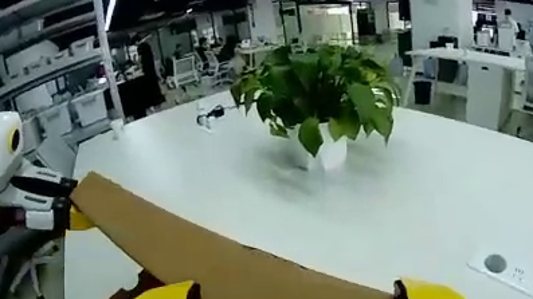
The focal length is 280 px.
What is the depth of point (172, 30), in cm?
552.4
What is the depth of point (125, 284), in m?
0.389
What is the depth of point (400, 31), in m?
5.029
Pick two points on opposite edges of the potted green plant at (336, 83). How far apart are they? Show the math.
True span ≈ 25.4 cm
Edges: (286, 137), (364, 54)
Span in the image = √((364 − 286)² + (137 − 54)²) = 114 px
